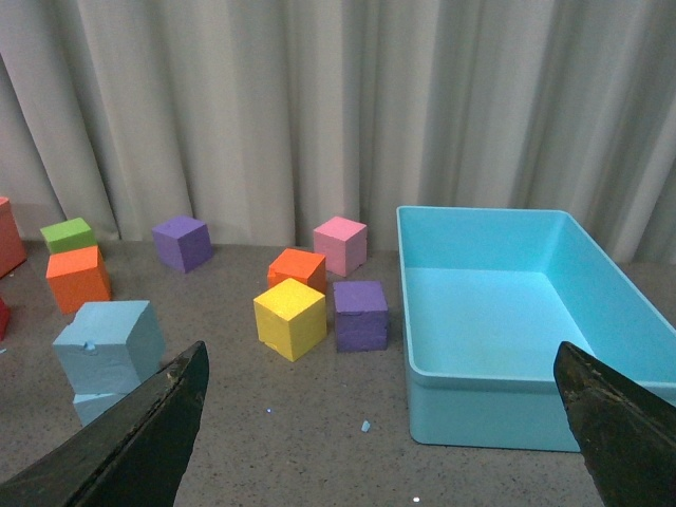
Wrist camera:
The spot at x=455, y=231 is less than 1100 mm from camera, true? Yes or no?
Yes.

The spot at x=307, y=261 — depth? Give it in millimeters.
The camera is 553 mm from the spot at x=307, y=261.

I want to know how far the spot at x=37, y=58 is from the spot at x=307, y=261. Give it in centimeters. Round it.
Looks like 47 cm.

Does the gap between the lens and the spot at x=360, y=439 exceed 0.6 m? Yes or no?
No.

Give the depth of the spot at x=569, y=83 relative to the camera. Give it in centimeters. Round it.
I'd say 61 cm.

